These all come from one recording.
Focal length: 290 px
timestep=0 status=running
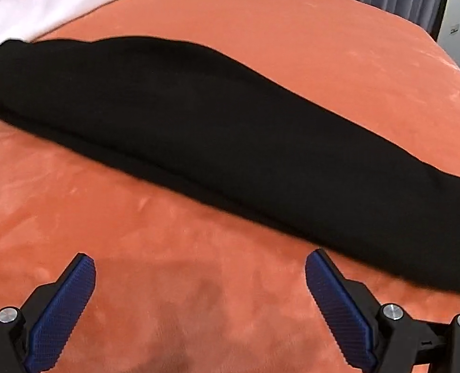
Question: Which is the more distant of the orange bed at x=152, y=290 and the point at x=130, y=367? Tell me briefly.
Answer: The orange bed at x=152, y=290 is deeper.

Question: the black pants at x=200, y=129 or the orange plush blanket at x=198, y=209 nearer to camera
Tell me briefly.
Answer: The orange plush blanket is closer to the camera.

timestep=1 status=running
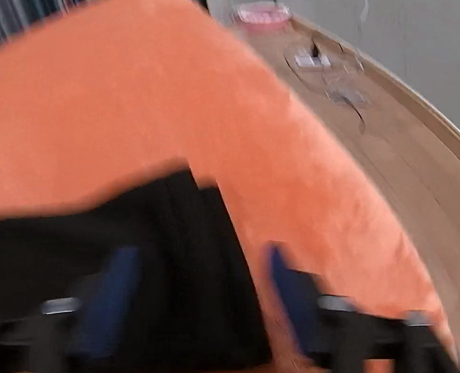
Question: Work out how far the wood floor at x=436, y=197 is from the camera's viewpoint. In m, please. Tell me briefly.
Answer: Maybe 0.774 metres.

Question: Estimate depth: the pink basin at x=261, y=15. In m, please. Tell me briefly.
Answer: 1.657 metres.

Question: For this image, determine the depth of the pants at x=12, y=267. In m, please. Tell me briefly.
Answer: It's 0.147 metres away.

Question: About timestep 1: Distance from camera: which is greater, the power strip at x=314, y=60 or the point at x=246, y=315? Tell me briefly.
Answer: I'd go with the power strip at x=314, y=60.

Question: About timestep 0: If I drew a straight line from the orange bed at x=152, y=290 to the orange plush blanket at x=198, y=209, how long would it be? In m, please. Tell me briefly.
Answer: Around 0.073 metres.

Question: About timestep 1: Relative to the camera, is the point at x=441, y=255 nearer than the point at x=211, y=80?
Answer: no

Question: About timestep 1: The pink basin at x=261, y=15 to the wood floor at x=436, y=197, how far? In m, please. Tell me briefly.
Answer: Straight line: 1.508 metres.

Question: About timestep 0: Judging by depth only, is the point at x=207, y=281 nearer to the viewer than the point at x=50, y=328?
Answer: no

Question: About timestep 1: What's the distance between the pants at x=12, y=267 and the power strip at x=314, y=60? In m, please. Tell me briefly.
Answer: Around 1.497 metres.

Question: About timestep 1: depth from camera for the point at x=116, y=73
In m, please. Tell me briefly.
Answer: It's 0.348 metres away.

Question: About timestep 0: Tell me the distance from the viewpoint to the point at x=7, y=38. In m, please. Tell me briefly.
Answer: Roughly 0.436 metres.

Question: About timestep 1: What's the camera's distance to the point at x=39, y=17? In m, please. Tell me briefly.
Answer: 1.474 metres.

